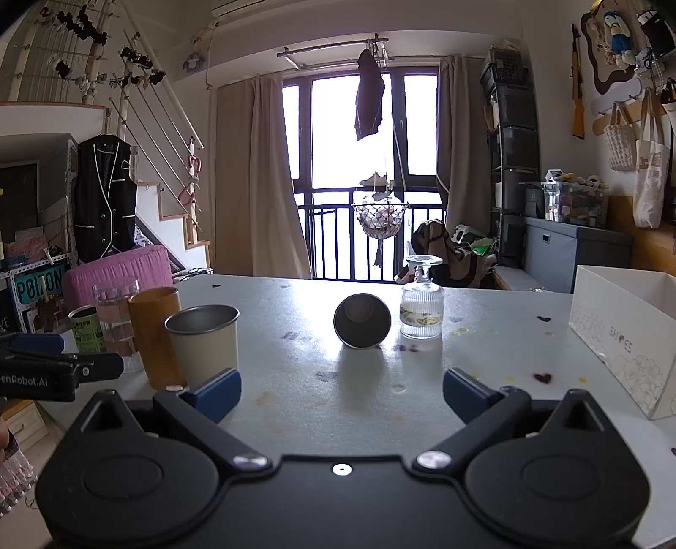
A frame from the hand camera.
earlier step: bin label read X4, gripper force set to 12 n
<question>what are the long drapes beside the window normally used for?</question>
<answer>they're for blocking light and giving privacy.</answer>
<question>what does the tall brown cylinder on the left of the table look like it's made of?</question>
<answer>wood or bamboo</answer>
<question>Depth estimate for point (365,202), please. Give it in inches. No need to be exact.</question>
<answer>80 inches.</answer>
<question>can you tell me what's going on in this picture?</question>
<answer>a black robot gripper is facing a pale table with some cups, glassware and a white box on it, in a lived-in room with a big window and stairs.</answer>
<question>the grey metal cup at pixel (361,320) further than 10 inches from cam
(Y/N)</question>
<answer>Y.</answer>
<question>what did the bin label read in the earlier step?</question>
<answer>it read X4</answer>
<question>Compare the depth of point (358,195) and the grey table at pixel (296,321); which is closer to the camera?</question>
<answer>The grey table at pixel (296,321).</answer>
